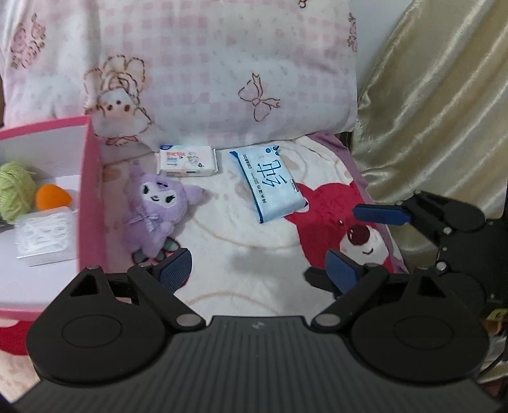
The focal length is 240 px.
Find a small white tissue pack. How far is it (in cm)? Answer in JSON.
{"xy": [187, 160], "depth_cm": 32.3}
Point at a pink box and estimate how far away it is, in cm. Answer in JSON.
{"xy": [90, 203], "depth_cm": 19.9}
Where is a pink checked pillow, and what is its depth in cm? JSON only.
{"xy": [206, 64], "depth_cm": 28.8}
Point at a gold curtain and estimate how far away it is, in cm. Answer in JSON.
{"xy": [438, 105], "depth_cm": 51.2}
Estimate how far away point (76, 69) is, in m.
0.202
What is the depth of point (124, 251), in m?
0.250
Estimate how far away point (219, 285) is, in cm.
26.8
